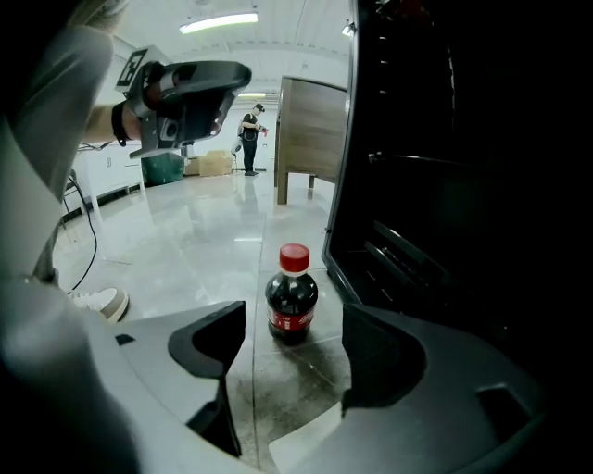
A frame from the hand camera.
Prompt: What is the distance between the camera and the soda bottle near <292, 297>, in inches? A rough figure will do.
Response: It's roughly 5in from the lens.

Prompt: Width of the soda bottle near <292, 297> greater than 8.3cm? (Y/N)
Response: N.

